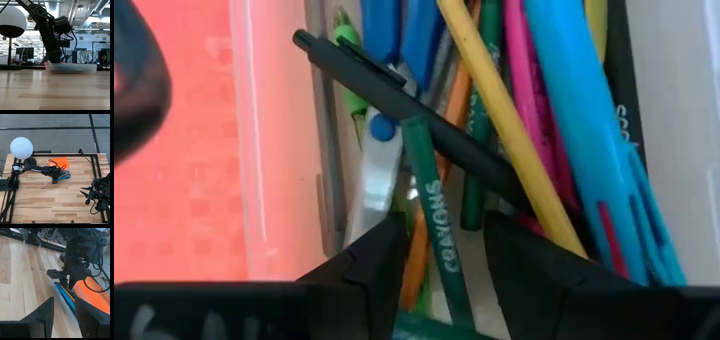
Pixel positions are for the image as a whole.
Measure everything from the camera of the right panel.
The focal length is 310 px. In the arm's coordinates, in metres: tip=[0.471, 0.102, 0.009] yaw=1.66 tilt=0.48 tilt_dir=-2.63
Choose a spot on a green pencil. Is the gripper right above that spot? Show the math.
Green pencil: pixel (434, 217)
Where the gripper would land: (447, 226)
Gap right in the image ≈ -0.003 m
Gap up in the image ≈ 0.004 m
Image right, in the arm's axes = (cos(yaw), sin(yaw)) = (cos(1.66), sin(1.66)) = (-0.089, 0.996)
Image up, in the arm's axes = (-sin(yaw), cos(yaw)) = (-0.996, -0.089)
Move = gap right · image right + gap up · image up = -0.003 · (-0.089, 0.996) + 0.004 · (-0.996, -0.089) = (-0.004, -0.003) m
Target = tip + move = (0.471, 0.102) + (-0.004, -0.003) = (0.467, 0.099) m
Length of the move = √((-0.004)² + (-0.003)²) = 0.005 m
Lined up (within 0.02 m)? 0.005 < 0.02, so yes
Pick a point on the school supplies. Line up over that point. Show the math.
School supplies: pixel (527, 142)
Where the gripper would land: (447, 226)
Gap right in the image ≈ 0.025 m
Gap up in the image ≈ 0.025 m
Image right, in the arm's axes = (cos(yaw), sin(yaw)) = (cos(1.66), sin(1.66)) = (-0.089, 0.996)
Image up, in the arm's axes = (-sin(yaw), cos(yaw)) = (-0.996, -0.089)
Move = gap right · image right + gap up · image up = 0.025 · (-0.089, 0.996) + 0.025 · (-0.996, -0.089) = (-0.027, 0.023) m
Target = tip + move = (0.471, 0.102) + (-0.027, 0.023) = (0.444, 0.125) m
Length of the move = √((-0.027)² + 0.023²) = 0.035 m
Lined up before moving (within 0.02 m)? 0.035 ≥ 0.02, so no
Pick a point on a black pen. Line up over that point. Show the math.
Black pen: pixel (397, 104)
Where the gripper would land: (447, 226)
Gap right in the image ≈ -0.014 m
Gap up in the image ≈ 0.039 m
Image right, in the arm's axes = (cos(yaw), sin(yaw)) = (cos(1.66), sin(1.66)) = (-0.089, 0.996)
Image up, in the arm's axes = (-sin(yaw), cos(yaw)) = (-0.996, -0.089)
Move = gap right · image right + gap up · image up = -0.014 · (-0.089, 0.996) + 0.039 · (-0.996, -0.089) = (-0.038, -0.017) m
Target = tip + move = (0.471, 0.102) + (-0.038, -0.017) = (0.433, 0.085) m
Length of the move = √((-0.038)² + (-0.017)²) = 0.042 m
Lined up before moving (within 0.02 m)? 0.042 ≥ 0.02, so no
